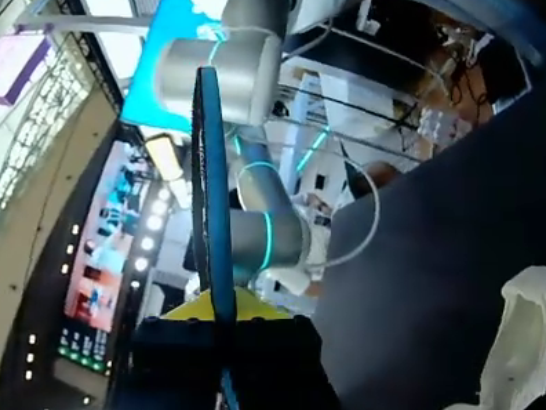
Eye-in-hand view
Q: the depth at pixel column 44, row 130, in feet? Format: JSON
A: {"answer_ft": 13.9}
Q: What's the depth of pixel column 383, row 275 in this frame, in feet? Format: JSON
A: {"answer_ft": 2.2}
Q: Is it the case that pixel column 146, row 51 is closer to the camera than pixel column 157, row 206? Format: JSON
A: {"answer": true}
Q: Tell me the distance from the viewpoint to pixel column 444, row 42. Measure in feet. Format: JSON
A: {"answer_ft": 4.9}
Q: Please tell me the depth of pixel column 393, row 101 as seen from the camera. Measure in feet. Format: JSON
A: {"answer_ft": 6.5}
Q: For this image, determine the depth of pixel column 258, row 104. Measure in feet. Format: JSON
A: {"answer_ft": 1.2}
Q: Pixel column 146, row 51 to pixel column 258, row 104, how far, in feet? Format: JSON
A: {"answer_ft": 4.3}
